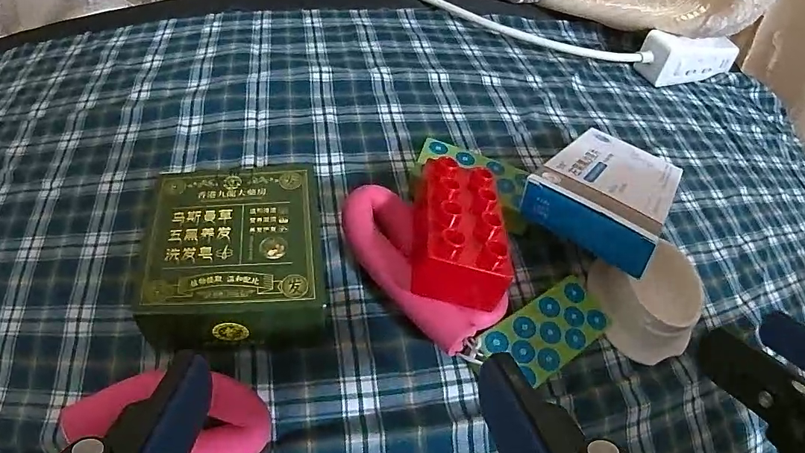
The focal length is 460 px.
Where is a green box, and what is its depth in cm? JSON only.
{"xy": [230, 263], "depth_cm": 15.1}
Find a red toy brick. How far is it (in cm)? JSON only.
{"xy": [462, 256], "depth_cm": 14.9}
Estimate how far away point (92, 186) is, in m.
0.211
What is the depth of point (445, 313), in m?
0.156
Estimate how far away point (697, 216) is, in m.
0.227
